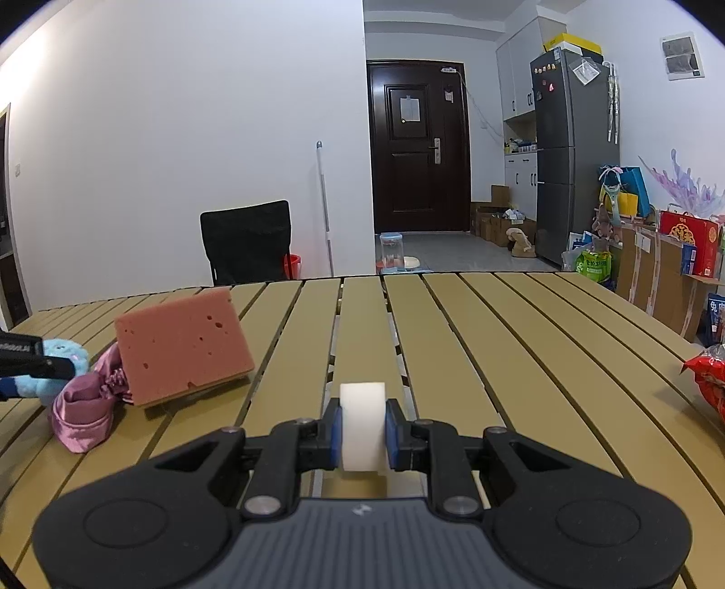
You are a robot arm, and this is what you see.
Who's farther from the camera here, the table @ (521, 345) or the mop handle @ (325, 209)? the mop handle
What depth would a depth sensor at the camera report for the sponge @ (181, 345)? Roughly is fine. ~22 cm
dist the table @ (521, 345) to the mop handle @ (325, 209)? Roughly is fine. ~147 cm
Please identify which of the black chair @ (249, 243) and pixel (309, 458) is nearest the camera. pixel (309, 458)
